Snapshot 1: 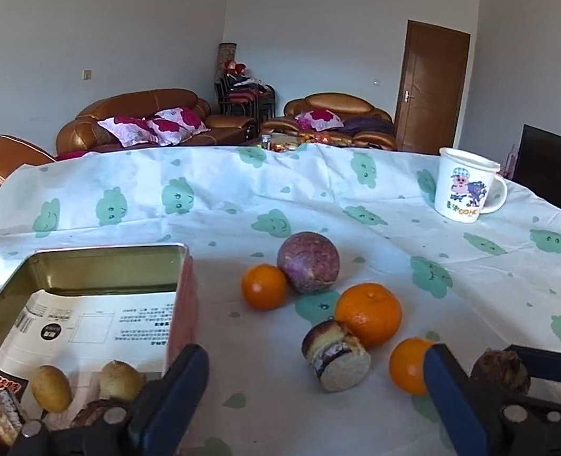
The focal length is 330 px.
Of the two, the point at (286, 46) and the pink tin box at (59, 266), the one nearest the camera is the pink tin box at (59, 266).
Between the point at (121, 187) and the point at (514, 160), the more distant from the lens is the point at (514, 160).
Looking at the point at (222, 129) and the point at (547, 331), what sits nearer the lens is the point at (547, 331).
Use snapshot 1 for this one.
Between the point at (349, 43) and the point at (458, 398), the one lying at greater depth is the point at (349, 43).
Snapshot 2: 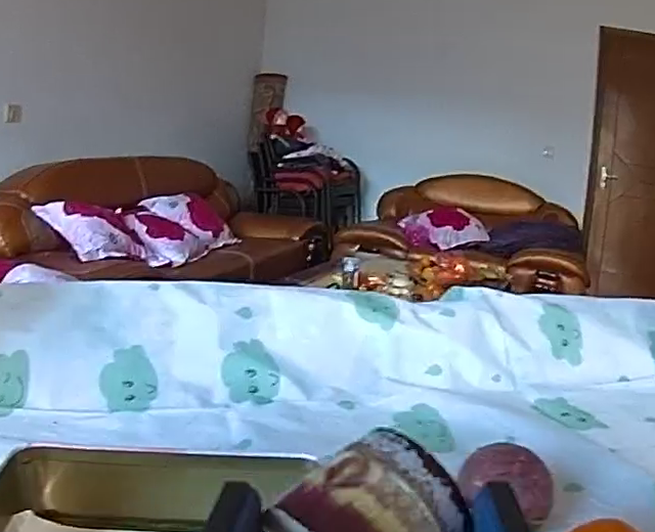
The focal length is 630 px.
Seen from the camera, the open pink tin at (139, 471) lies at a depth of 272mm.
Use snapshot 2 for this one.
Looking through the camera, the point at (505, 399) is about 472mm away.
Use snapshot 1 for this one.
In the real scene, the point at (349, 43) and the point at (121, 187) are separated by 4394mm, point to point.
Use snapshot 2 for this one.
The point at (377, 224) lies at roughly 3977mm from the camera.
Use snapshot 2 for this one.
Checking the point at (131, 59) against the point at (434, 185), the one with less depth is the point at (131, 59).
